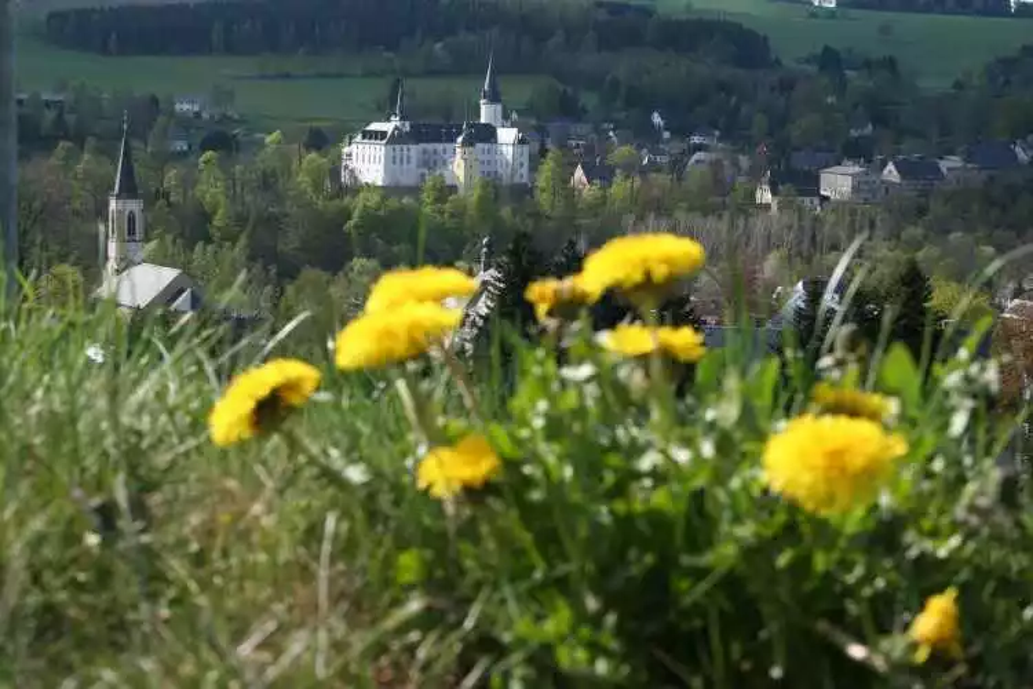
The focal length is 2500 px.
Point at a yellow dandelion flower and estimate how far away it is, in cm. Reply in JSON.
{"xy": [831, 462], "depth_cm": 75.1}
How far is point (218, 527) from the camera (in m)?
0.80
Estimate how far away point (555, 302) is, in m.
0.81
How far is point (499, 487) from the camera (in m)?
0.78
